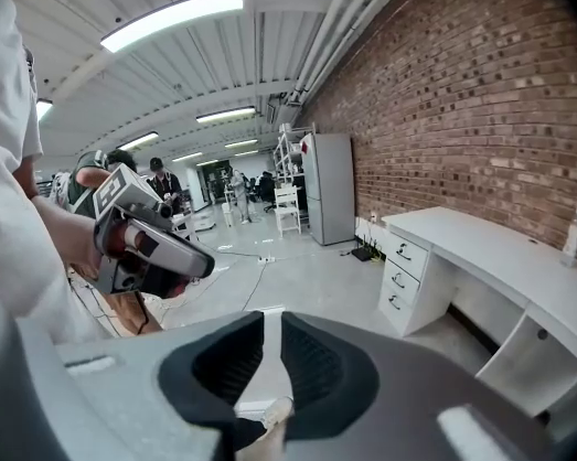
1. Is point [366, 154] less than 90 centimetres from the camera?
no
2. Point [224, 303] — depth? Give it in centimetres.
about 146.6 centimetres
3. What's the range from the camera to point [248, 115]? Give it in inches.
about 155.7 inches
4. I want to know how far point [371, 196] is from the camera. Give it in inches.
about 77.9 inches
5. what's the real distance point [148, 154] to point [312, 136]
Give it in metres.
about 5.599 metres
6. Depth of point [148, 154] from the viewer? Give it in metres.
about 4.149 metres
